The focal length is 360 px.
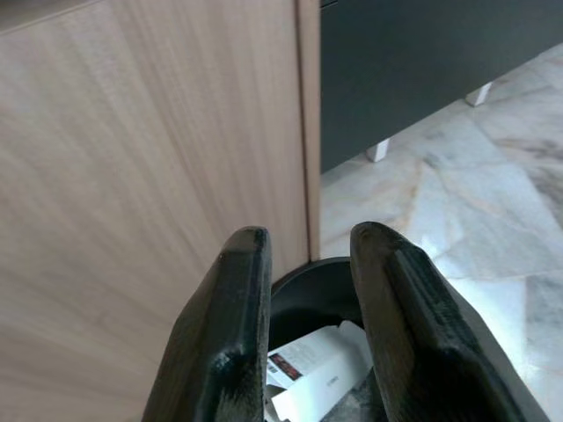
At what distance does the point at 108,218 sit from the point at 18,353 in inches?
6.91

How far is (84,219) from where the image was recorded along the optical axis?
10.07 inches

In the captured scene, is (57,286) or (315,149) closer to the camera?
(57,286)

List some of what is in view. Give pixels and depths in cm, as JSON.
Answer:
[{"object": "carton", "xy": [318, 374], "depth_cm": 51.3}]

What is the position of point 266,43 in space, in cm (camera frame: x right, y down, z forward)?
(-1.2, -11.0, 23.9)

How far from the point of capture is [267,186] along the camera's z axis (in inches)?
14.20

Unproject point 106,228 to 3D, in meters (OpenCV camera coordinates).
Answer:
(-0.138, 0.016, 0.273)

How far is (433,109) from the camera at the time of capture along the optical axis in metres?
0.79

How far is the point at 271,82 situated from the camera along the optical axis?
26.7 centimetres

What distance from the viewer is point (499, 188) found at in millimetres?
906

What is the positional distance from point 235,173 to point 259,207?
71 mm

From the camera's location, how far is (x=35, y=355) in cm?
33.9

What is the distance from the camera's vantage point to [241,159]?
1.010ft

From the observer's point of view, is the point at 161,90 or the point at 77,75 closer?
the point at 77,75

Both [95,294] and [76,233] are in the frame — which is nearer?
[76,233]

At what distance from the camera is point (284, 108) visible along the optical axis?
0.29 metres

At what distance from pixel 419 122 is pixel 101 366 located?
989 mm

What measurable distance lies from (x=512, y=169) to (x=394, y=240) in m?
1.04
